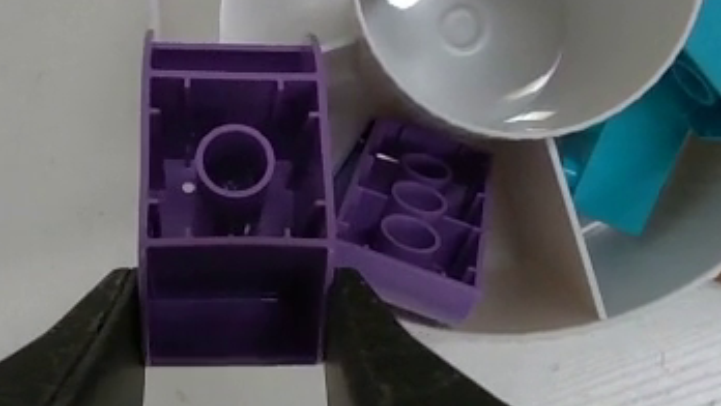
Which side of the frame, left or right, is free of the purple plastic brick at (235, 139)? Right.
For someone facing the lens head-on, which arm, left or right, could reach the purple plastic brick at (235, 139) without crossing their body? Right.
